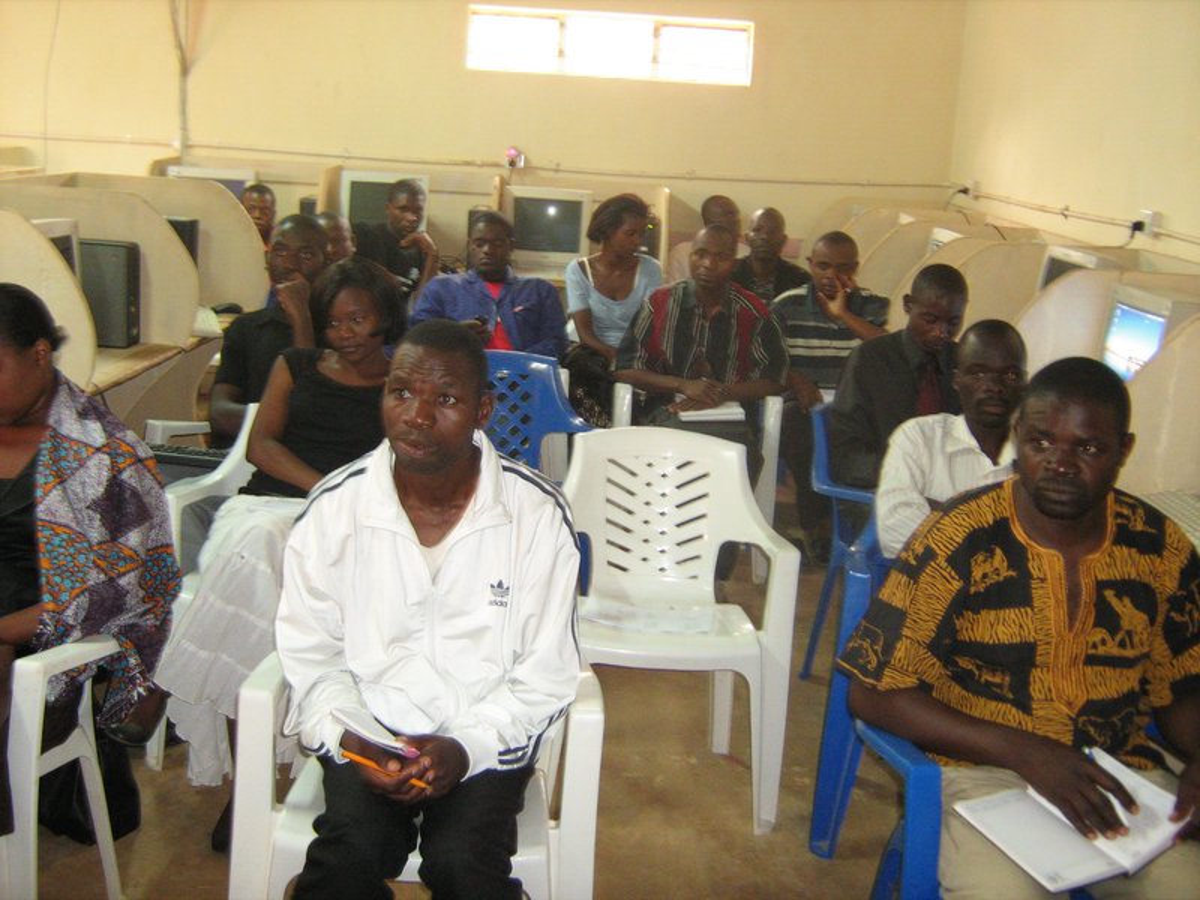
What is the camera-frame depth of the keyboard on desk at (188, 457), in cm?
253.3
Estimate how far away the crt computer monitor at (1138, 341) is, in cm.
309.6
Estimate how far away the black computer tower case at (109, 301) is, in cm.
359.2
